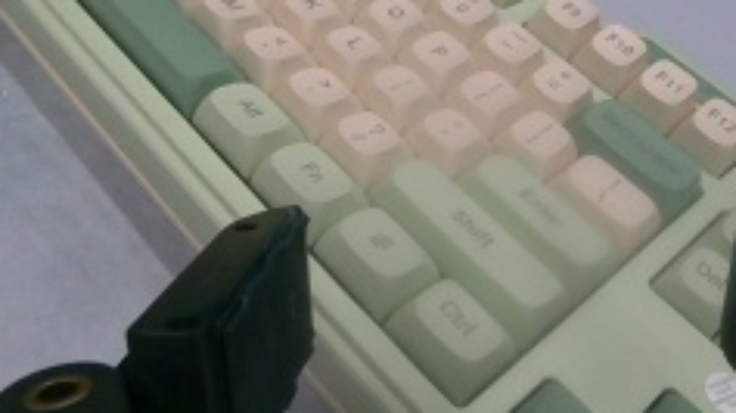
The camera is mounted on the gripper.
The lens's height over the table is 0.14 m.
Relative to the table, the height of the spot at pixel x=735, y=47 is 0.00 m.
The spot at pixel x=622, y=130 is 0.03 m above the table.
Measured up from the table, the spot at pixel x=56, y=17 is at 0.02 m.
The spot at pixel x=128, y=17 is 0.03 m above the table.
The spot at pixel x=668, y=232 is 0.03 m above the table.
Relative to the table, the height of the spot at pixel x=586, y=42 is 0.03 m.
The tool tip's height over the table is 0.06 m.
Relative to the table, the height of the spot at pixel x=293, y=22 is 0.03 m.
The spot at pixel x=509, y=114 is 0.03 m above the table.
